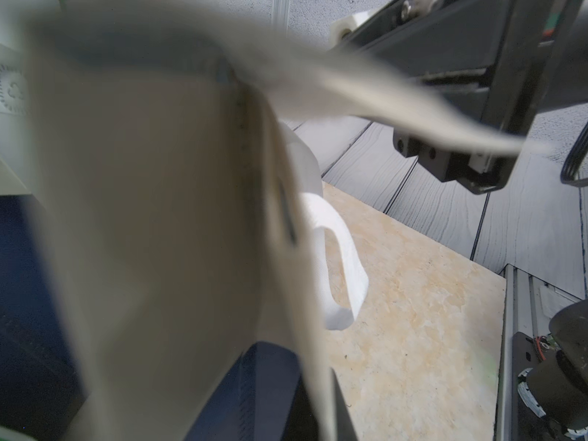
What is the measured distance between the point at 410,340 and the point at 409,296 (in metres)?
0.083

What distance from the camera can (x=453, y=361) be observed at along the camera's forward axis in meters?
0.312

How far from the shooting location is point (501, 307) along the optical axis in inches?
16.06

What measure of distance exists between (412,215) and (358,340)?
403 millimetres

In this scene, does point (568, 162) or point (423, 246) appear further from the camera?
point (423, 246)

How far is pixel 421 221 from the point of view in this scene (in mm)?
602

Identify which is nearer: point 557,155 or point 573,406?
point 573,406

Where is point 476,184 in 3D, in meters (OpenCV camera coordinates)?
(0.090, -0.016, 0.116)

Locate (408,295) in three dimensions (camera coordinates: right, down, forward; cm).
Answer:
(19.3, 11.7, 39.5)

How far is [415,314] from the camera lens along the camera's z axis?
0.366m

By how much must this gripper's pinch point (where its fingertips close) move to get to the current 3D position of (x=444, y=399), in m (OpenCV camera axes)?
(0.172, 0.144, 0.179)

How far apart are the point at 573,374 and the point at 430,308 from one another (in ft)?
0.550

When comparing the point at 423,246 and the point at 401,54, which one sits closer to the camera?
the point at 401,54

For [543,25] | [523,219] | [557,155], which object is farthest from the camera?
[523,219]

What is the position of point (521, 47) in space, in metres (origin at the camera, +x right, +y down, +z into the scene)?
(0.076, -0.054, 0.079)

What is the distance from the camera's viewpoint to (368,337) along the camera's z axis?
1.055ft

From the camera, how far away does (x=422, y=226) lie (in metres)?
0.604

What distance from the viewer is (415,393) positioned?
273 mm

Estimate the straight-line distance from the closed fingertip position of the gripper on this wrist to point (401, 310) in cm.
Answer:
32.8

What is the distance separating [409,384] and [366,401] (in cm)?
6.4

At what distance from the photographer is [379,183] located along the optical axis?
64.6 cm

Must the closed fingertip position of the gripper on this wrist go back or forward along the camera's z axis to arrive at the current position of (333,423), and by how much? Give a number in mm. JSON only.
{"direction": "back", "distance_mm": 30}

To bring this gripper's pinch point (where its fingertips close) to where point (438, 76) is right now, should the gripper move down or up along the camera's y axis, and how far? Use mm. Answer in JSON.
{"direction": "up", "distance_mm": 104}

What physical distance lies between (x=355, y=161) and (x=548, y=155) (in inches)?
15.19

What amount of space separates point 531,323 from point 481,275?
0.367 feet

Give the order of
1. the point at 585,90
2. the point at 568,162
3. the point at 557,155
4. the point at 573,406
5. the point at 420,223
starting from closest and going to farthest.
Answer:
the point at 585,90 < the point at 568,162 < the point at 573,406 < the point at 557,155 < the point at 420,223

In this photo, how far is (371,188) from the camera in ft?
2.171
